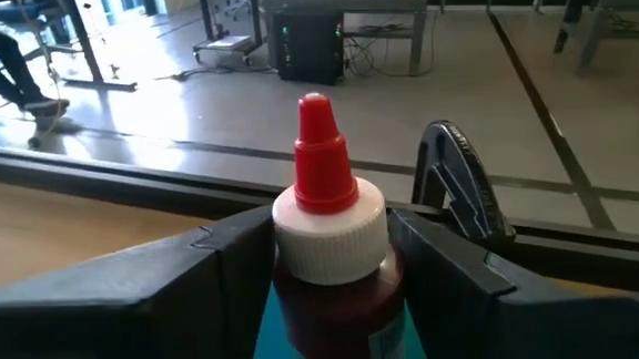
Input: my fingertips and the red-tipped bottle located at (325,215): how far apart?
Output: The distance from the fingertips to the red-tipped bottle located at (325,215) is 2.8 centimeters.
